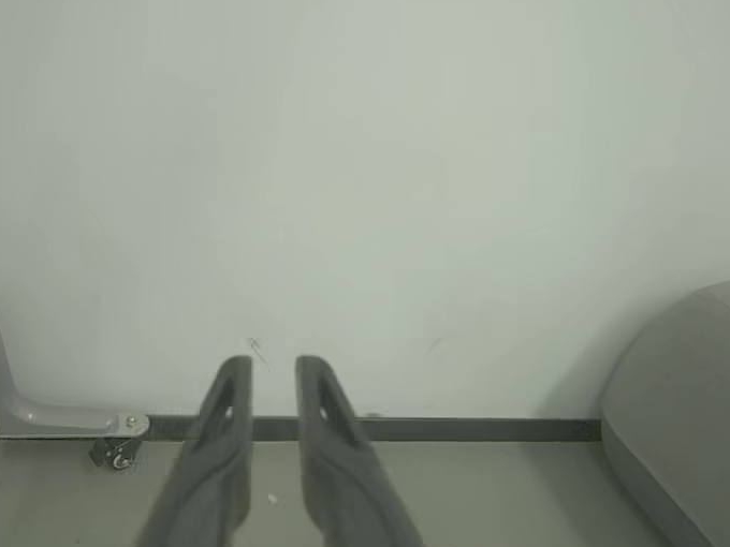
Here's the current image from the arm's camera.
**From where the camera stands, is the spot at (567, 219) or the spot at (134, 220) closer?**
the spot at (134, 220)

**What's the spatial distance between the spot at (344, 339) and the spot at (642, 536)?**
47.3 cm

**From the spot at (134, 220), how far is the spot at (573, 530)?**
67.8 cm

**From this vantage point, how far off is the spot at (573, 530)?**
70.7 cm

